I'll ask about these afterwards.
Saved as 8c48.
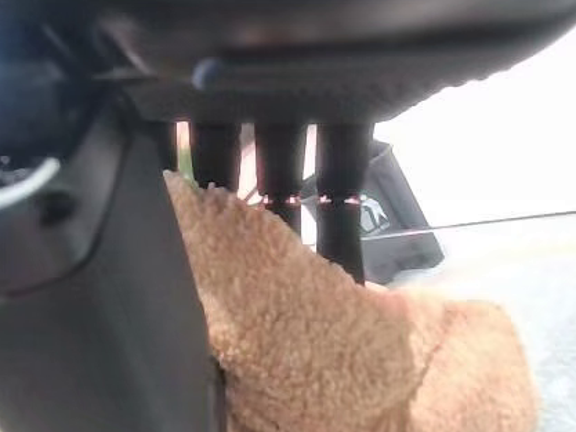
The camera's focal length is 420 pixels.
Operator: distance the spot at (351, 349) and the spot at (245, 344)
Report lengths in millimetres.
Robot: In the real scene, the spot at (351, 349) and the spot at (245, 344) are separated by 21 mm, point to point.
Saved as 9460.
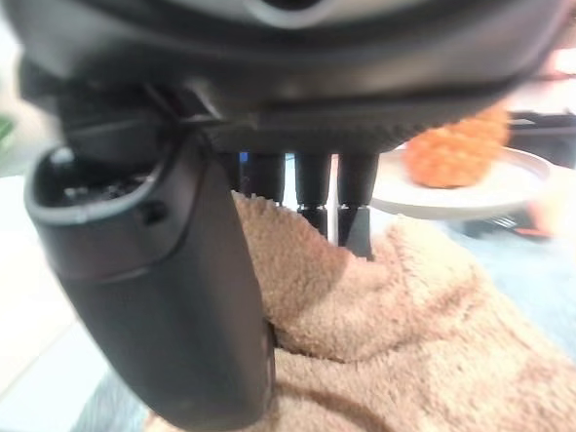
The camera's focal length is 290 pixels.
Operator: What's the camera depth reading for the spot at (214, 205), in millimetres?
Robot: Along the camera's viewing axis, the spot at (214, 205) is 59 mm out.
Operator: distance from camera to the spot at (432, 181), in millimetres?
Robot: From the viewpoint of this photo, the spot at (432, 181) is 272 mm away.
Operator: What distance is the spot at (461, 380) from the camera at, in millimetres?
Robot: Measured from the camera, the spot at (461, 380) is 84 mm away.
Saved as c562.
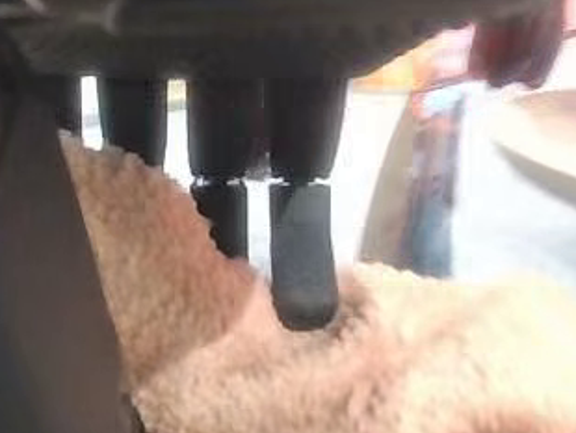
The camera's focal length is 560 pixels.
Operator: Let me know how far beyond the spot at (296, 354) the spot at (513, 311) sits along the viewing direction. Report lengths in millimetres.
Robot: Relative to the camera, the spot at (513, 311) is deeper than the spot at (296, 354) by 24 mm.
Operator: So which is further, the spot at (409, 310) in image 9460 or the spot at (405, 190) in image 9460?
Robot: Measured from the camera, the farther of the spot at (409, 310) in image 9460 and the spot at (405, 190) in image 9460 is the spot at (405, 190) in image 9460.
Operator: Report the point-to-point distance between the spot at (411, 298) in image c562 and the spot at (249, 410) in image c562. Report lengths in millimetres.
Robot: The segment joining the spot at (411, 298) in image c562 and the spot at (249, 410) in image c562 has a length of 40 mm.
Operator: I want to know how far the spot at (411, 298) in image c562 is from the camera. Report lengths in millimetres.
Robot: The distance from the camera to the spot at (411, 298) in image c562 is 114 mm.
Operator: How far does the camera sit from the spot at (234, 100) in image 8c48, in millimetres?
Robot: The scene depth at the spot at (234, 100) in image 8c48 is 69 mm.
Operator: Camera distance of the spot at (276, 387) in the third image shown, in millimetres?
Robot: Relative to the camera, the spot at (276, 387) in the third image shown sits at a depth of 93 mm.
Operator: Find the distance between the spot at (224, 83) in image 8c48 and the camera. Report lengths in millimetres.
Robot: Along the camera's viewing axis, the spot at (224, 83) in image 8c48 is 58 mm out.
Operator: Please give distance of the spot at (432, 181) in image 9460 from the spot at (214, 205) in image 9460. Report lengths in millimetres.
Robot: Measured in 3D, the distance from the spot at (432, 181) in image 9460 to the spot at (214, 205) in image 9460 is 261 mm.
